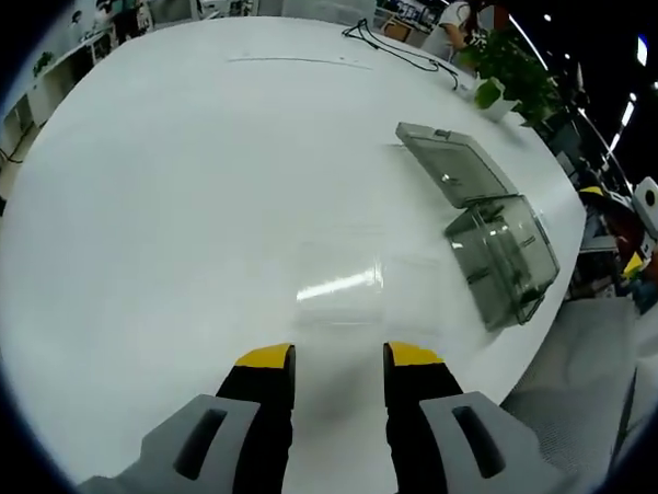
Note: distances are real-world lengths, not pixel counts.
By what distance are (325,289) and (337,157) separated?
12.9 cm

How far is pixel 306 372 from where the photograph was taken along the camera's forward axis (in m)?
0.12

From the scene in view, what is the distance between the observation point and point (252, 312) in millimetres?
132

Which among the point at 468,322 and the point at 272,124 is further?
the point at 272,124

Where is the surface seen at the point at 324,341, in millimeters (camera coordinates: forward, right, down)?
(136, -3, 59)

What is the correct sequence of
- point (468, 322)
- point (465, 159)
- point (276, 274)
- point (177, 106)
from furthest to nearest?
point (465, 159) > point (177, 106) > point (468, 322) > point (276, 274)

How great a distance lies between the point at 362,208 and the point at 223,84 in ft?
0.83

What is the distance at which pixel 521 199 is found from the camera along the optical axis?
220 mm

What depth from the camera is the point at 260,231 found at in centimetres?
15.6

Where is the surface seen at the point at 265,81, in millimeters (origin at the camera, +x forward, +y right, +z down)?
(250, -90, -227)

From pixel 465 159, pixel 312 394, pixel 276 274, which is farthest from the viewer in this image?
pixel 465 159

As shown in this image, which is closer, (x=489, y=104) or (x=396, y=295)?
(x=396, y=295)

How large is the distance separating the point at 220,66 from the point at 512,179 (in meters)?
0.57

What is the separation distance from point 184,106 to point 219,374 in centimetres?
27.4

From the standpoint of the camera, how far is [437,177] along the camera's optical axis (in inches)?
7.49

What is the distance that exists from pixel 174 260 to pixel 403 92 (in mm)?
441

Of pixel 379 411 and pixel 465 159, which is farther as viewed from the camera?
pixel 465 159

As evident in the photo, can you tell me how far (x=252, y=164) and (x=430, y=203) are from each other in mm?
176

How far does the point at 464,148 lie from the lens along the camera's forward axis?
0.27 m

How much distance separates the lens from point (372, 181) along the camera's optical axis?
20.7 centimetres

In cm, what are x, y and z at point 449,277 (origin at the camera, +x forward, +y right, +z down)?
(18.3, 10.6, 2.7)

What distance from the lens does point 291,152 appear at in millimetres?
197

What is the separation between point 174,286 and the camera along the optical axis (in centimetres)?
12.3
